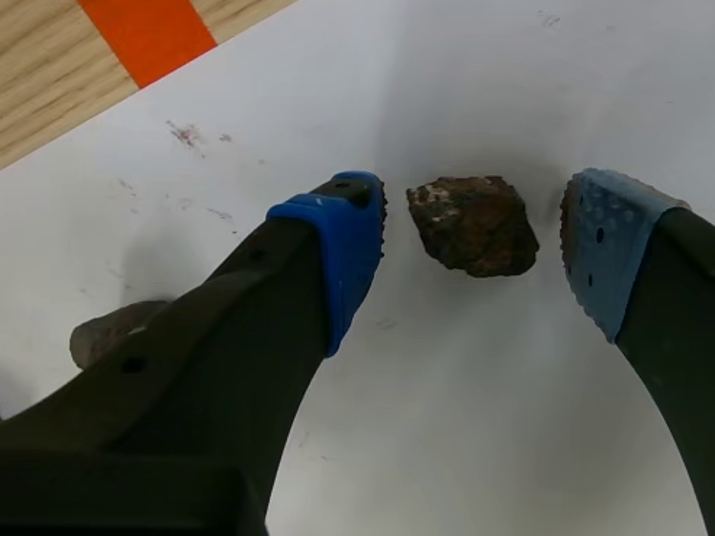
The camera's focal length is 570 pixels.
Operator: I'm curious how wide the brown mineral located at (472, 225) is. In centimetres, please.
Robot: approx. 2.2 centimetres
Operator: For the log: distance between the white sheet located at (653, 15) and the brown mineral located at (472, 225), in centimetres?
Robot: approx. 5.2 centimetres
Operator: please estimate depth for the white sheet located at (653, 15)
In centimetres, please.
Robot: approx. 10.5 centimetres
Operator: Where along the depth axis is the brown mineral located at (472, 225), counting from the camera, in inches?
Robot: approx. 4.5 inches
